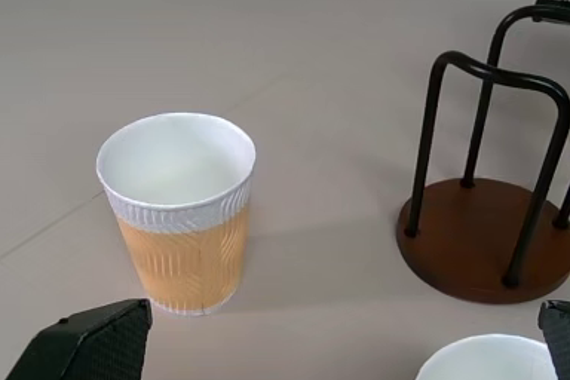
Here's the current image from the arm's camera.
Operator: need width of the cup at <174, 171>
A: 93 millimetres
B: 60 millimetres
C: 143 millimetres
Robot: B
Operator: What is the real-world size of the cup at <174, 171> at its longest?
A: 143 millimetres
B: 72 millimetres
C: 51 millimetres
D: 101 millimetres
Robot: D
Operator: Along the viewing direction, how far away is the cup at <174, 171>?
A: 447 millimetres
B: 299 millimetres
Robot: B
